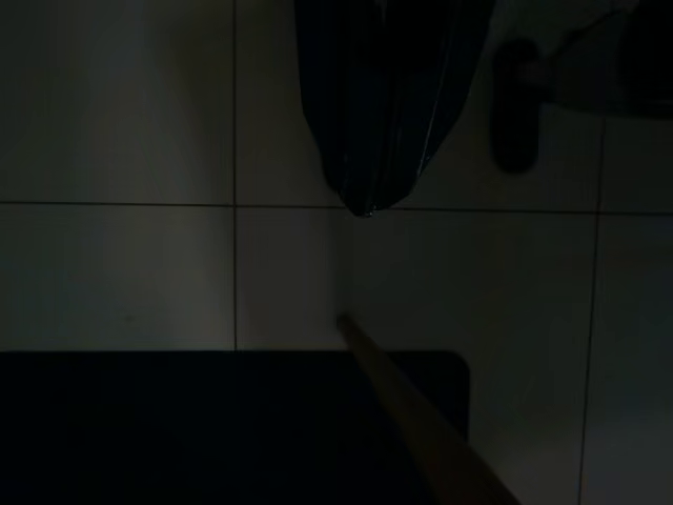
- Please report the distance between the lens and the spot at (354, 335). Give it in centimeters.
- 62.3 centimeters
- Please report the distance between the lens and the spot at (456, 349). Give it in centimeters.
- 72.9 centimeters
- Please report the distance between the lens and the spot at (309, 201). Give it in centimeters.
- 69.5 centimeters
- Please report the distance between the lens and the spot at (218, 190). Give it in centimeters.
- 69.1 centimeters
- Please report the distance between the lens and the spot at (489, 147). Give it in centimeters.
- 69.3 centimeters
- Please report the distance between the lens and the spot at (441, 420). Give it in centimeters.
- 40.8 centimeters
